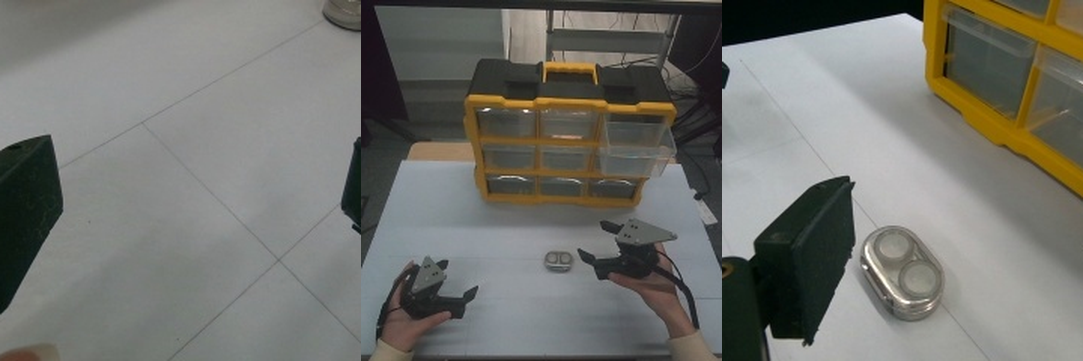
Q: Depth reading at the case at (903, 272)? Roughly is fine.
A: 205 millimeters, roughly.
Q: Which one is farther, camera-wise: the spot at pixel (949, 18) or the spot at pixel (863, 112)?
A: Looks like the spot at pixel (863, 112).
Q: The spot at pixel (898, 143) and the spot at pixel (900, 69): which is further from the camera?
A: The spot at pixel (900, 69) is further.
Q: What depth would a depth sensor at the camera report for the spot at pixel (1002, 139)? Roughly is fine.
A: About 310 millimeters from the camera.
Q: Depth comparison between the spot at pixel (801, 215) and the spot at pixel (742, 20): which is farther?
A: That would be the spot at pixel (742, 20).
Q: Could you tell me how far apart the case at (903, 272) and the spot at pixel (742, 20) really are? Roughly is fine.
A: Best guess: 832 millimeters.
